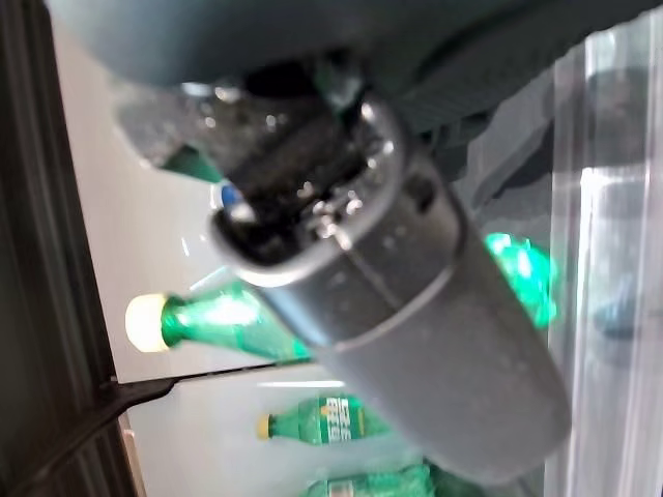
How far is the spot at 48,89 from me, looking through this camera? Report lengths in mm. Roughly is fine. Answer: Roughly 545 mm
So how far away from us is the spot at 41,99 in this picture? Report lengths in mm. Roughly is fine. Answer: Roughly 538 mm
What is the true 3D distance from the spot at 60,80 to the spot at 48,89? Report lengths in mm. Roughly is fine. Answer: Roughly 25 mm
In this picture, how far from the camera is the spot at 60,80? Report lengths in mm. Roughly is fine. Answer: Roughly 557 mm
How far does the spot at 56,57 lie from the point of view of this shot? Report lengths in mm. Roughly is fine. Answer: Roughly 553 mm
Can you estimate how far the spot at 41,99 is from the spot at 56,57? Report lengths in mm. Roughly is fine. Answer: Roughly 73 mm
